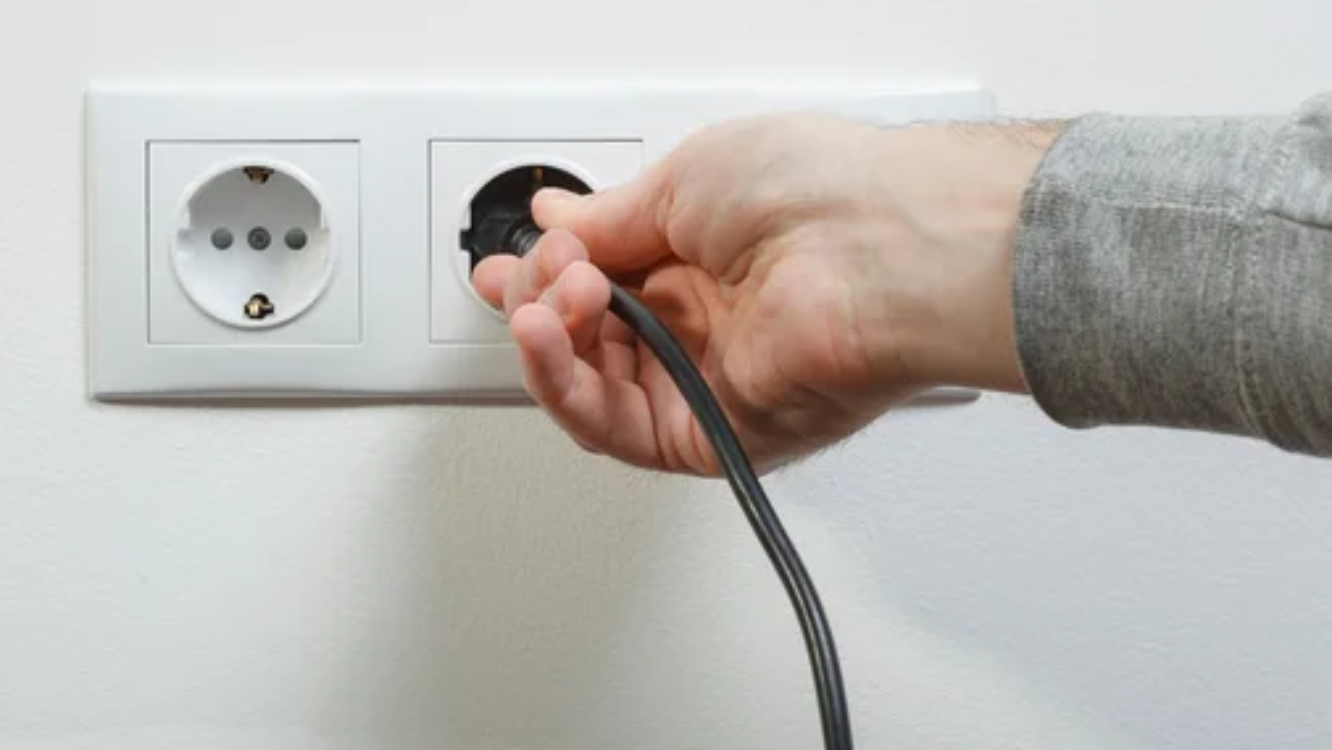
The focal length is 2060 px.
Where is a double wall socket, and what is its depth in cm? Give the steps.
Pixel: (356, 225)
Edge pixels: (96, 288), (980, 90)
Apparent span = √((980 − 96)² + (288 − 90)²) = 906 px
Real span ≈ 22.9 cm
Depth = focal length × real span / apparent span = 2060 × 22.9 / 906 = 52.1 cm
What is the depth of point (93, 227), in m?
0.522
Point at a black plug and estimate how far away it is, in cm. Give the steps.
Pixel: (512, 211)
Edge pixels: (467, 251), (562, 169)
Apparent span = √((562 − 467)² + (251 − 169)²) = 125 px
Real span ≈ 3.2 cm
Depth = focal length × real span / apparent span = 2060 × 3.2 / 125 = 52.7 cm
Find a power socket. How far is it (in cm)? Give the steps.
Pixel: (254, 243)
Edge pixels: (148, 238), (356, 248)
Apparent span = √((356 − 148)² + (248 − 238)²) = 208 px
Real span ≈ 5.3 cm
Depth = focal length × real span / apparent span = 2060 × 5.3 / 208 = 52.5 cm
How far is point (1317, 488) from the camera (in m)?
0.529
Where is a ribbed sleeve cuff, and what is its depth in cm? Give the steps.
Pixel: (1141, 272)
Edge pixels: (1125, 422), (1159, 119)
Apparent span = √((1159 − 1125)² + (422 − 119)²) = 305 px
Real span ≈ 6.5 cm
Depth = focal length × real span / apparent span = 2060 × 6.5 / 305 = 43.9 cm
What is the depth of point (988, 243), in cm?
47.1
